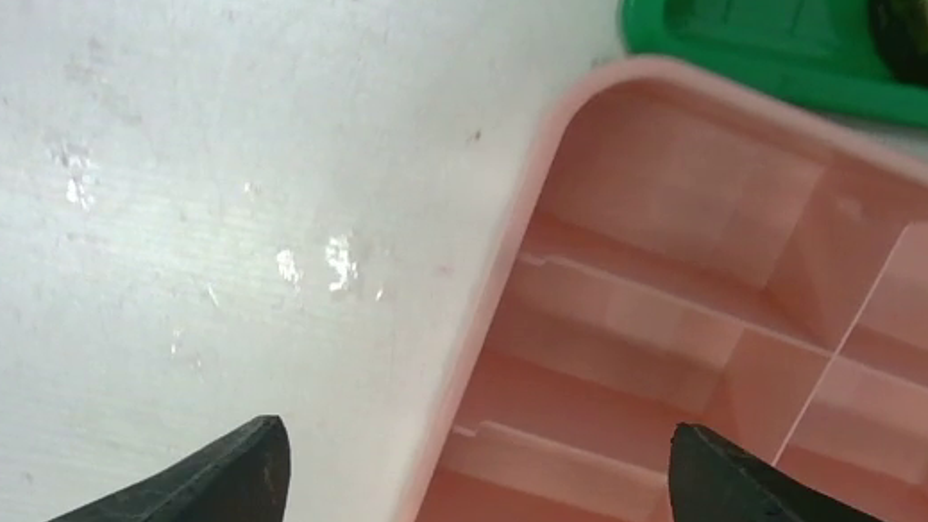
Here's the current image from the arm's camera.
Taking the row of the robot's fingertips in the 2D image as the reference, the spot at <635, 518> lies below it.
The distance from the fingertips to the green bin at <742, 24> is 21 centimeters.
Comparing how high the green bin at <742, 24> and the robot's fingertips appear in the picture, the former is higher.
